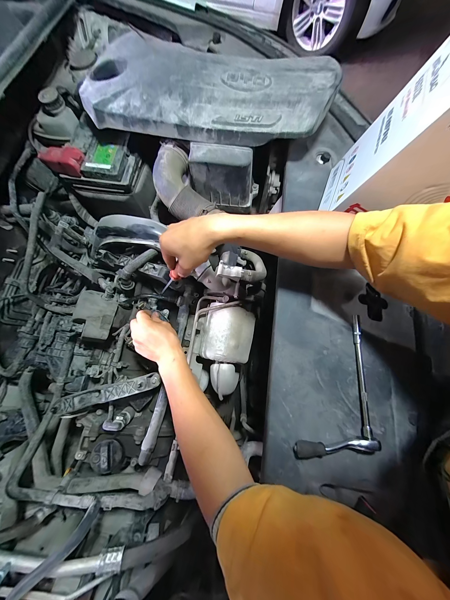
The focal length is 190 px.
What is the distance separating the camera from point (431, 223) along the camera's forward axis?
0.196 metres

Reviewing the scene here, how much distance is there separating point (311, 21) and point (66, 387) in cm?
290.5

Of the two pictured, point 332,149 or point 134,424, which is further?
point 332,149

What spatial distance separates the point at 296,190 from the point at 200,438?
514 mm

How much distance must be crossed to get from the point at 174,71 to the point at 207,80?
7.5cm

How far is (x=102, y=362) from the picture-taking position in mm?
500

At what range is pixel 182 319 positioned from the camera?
467 millimetres

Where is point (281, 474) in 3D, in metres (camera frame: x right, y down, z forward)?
(0.086, 0.264, 0.293)

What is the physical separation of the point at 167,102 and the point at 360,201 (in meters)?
0.431

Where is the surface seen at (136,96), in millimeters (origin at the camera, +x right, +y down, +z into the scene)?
(-183, -421, 399)

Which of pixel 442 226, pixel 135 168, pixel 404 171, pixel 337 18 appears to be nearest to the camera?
pixel 442 226

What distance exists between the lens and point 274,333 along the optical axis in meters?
0.354

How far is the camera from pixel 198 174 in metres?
0.459

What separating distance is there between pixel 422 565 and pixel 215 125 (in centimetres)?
63.3

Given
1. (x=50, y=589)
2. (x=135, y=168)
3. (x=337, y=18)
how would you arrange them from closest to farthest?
(x=50, y=589), (x=135, y=168), (x=337, y=18)

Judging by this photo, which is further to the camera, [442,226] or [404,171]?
[404,171]

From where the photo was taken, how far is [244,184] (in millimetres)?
473

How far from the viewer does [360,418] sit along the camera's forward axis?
0.315 meters

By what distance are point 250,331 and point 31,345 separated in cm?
55.9

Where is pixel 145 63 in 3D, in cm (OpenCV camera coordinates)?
(-17.4, -51.7, 42.2)

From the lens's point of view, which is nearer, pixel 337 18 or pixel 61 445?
pixel 61 445

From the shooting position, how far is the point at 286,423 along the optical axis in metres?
0.312

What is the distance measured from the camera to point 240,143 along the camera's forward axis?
417mm
